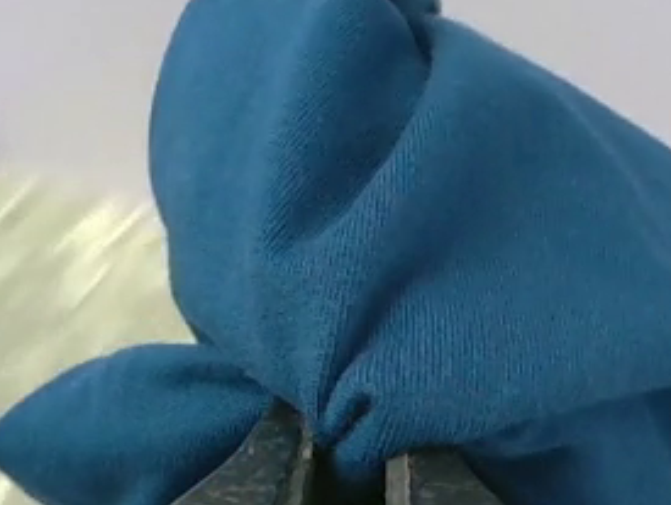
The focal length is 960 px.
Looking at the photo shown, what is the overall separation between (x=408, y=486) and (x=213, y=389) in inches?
1.68

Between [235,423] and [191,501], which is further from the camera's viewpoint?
[235,423]

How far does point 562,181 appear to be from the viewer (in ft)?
0.45

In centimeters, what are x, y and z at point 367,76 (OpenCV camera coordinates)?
(0.4, -2.4, 13.2)

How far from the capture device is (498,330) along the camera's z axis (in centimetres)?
11.8

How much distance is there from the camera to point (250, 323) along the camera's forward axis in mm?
123

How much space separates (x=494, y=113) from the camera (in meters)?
0.13

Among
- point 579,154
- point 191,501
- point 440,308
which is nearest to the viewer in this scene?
point 191,501

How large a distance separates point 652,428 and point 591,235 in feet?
0.09

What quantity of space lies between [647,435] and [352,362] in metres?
0.05

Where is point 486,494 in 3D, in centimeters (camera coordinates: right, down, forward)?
(1.5, 2.4, 9.5)

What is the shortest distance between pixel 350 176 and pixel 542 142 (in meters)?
0.03

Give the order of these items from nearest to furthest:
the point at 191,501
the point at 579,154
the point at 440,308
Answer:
the point at 191,501, the point at 440,308, the point at 579,154

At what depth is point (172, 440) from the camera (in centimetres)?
12.9

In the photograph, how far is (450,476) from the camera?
10.1 centimetres

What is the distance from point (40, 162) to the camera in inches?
31.06

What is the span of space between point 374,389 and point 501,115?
0.05 meters

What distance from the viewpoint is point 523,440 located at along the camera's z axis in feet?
0.38

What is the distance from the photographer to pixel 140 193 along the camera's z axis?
76.9 centimetres

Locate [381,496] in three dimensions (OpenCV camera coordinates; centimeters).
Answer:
(0.5, 2.5, 9.6)

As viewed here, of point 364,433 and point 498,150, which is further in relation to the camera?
point 498,150
